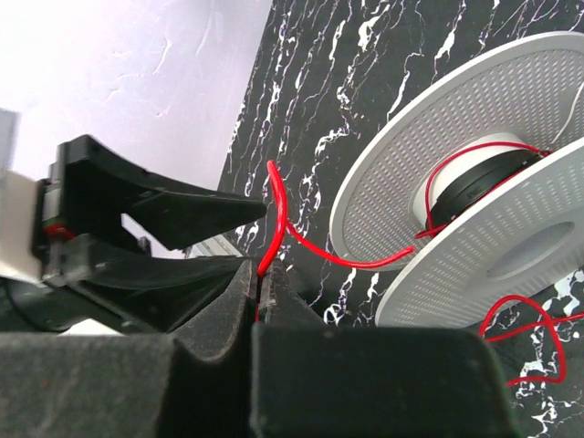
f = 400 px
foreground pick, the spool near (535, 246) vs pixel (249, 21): The spool near (535, 246).
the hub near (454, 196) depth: 9.0 inches.
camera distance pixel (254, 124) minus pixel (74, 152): 18.6 inches.
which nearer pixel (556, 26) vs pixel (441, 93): Pixel (441, 93).
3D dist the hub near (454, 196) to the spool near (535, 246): 2.3 inches.
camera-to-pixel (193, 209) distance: 9.9 inches.
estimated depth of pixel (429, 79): 16.5 inches.
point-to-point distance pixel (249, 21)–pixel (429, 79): 16.4 inches.
